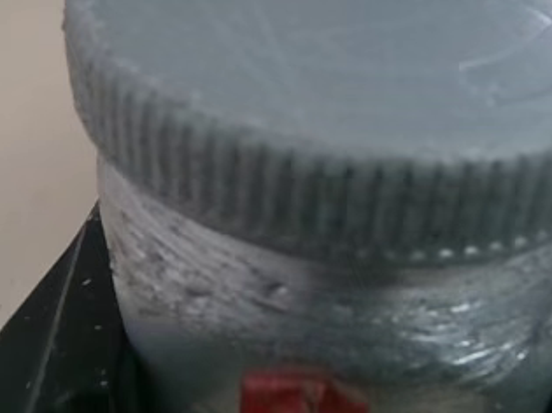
Question: Could you estimate how far the point at (107, 212) is from the camera?
Answer: 6.0cm.

Question: I'd like the distance from the camera to the point at (521, 385).
Answer: 6.1cm.

Question: What's the spatial distance between the point at (188, 382) and the point at (300, 335)?
Answer: 1.3cm.

Question: Tell me how far into the scene the point at (53, 277) sits, measured from the camera.
Answer: 7.2cm.

Question: Depth to the point at (300, 335), please.
Answer: 5.4cm.

Question: What's the distance between the point at (107, 212) and the point at (53, 277)?
Answer: 1.6cm.

Question: I'd like the distance from the camera to the point at (63, 270).
Answer: 7.3cm.

Question: Can you measure the point at (177, 294) to the point at (63, 270)?
Answer: 2.2cm.

